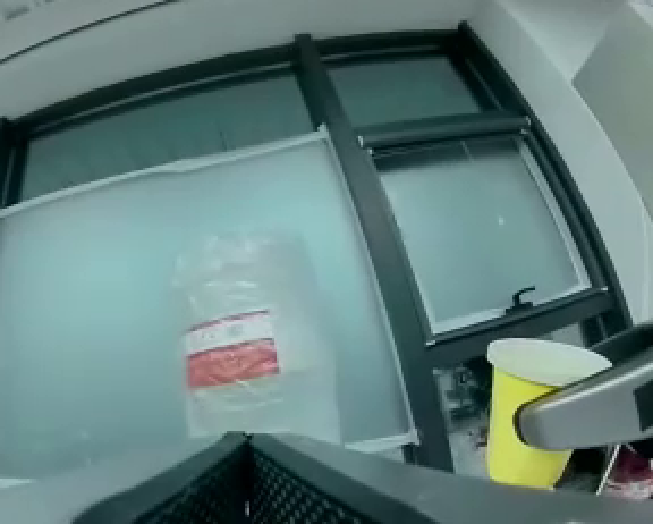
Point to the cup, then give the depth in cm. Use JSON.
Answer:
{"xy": [520, 454], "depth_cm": 17.3}

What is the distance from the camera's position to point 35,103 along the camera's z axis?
1268 mm

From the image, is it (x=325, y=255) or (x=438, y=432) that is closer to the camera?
(x=438, y=432)

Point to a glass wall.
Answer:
(168, 309)

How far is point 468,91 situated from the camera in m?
1.75

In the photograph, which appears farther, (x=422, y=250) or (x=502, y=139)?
(x=502, y=139)

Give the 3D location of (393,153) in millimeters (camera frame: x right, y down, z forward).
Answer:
(279, -438, 1388)

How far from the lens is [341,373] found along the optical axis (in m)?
1.11

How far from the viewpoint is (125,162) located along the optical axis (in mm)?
1382

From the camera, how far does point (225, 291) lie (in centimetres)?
49.2

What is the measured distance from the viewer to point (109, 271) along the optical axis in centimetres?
112.1

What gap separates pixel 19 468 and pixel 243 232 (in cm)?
131.7

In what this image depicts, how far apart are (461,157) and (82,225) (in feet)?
5.32

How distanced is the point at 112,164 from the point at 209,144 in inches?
19.08

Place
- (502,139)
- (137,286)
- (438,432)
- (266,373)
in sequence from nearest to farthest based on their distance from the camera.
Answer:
(266,373), (438,432), (137,286), (502,139)

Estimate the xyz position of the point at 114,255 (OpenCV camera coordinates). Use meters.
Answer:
(-0.806, -0.031, 1.145)

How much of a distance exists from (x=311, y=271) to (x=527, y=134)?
141.2 cm

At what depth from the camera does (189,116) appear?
150.6cm

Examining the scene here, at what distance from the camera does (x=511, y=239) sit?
1345mm
